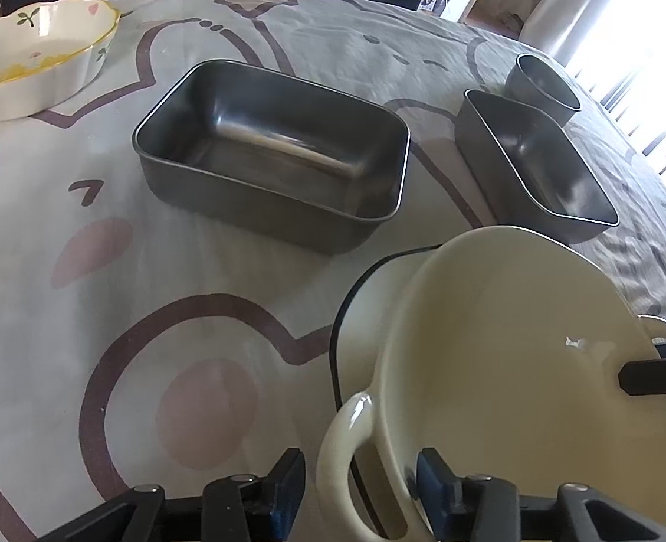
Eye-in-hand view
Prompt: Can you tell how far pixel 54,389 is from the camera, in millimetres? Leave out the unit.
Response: 159

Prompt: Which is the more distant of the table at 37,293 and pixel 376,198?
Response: pixel 376,198

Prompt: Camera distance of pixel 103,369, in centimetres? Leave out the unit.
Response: 17.1

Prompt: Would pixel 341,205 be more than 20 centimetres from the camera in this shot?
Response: Yep.

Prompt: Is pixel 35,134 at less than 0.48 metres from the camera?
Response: Yep.

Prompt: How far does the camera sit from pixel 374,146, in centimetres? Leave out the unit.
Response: 27.0

